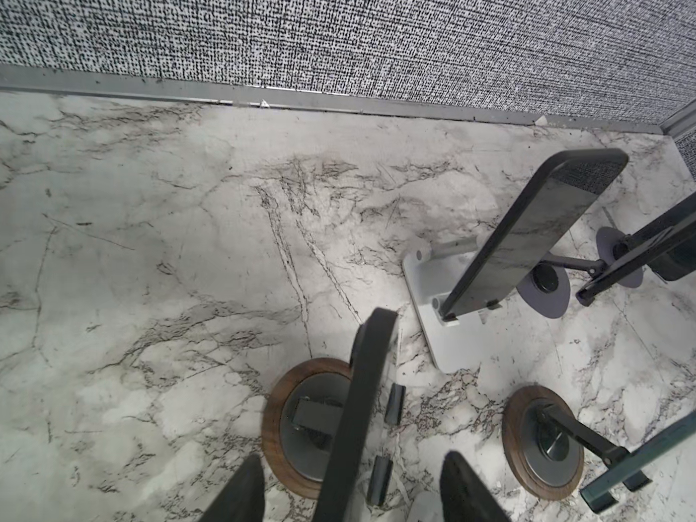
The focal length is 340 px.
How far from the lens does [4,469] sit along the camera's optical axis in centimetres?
19.1

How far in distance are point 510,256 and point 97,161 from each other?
32.0cm

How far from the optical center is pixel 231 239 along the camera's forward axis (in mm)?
285

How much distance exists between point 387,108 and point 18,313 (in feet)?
1.26

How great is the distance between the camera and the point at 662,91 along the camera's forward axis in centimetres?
58.6

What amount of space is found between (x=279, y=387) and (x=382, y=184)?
21.7 centimetres

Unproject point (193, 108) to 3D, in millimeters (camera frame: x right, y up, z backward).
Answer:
(-141, 129, -317)

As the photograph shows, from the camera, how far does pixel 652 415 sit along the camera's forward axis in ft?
1.23

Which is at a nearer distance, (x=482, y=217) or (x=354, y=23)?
(x=354, y=23)

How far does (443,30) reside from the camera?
1.260 ft

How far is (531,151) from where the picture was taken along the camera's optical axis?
0.47 m

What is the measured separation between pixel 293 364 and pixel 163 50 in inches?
11.47

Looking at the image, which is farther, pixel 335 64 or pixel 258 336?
pixel 335 64

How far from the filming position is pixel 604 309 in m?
0.41

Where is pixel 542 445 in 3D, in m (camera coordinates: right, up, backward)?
(0.178, -0.158, -0.298)

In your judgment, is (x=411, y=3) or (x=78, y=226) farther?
(x=411, y=3)

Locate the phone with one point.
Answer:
(351, 414)

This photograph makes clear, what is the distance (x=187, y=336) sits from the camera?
0.25 m
